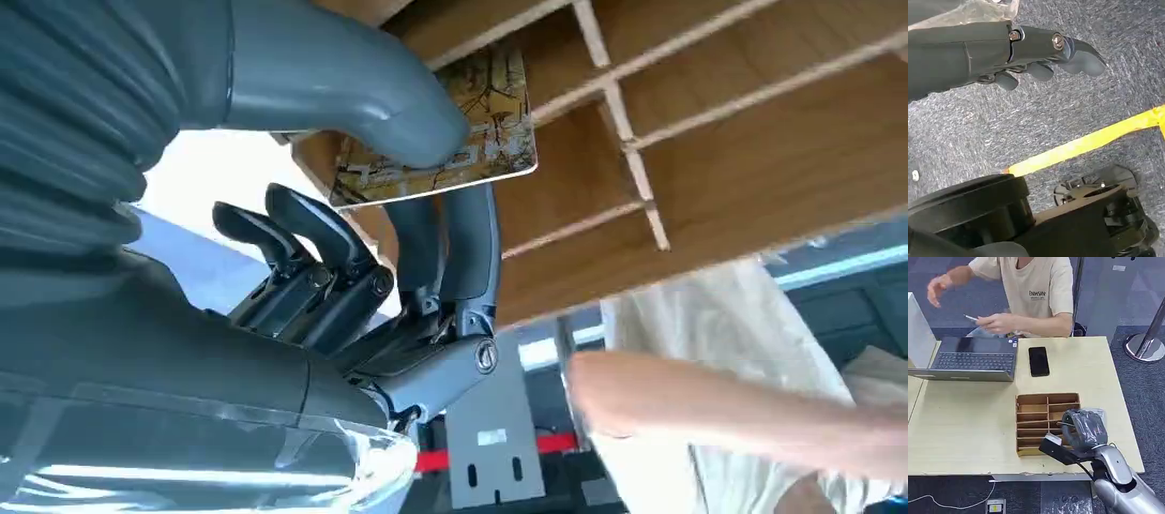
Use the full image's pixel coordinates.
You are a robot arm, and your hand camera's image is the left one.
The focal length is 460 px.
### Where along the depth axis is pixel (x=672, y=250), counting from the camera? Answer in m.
It's roughly 0.192 metres from the lens.

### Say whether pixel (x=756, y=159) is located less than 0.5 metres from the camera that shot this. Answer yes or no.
yes

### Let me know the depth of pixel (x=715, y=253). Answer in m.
Roughly 0.183 metres from the viewpoint.

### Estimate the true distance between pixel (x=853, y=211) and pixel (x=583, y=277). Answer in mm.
Around 99 millimetres.

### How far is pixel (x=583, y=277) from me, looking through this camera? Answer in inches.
The camera is 8.1 inches from pixel (x=583, y=277).

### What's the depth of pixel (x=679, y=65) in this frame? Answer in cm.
Depth: 15.3 centimetres.

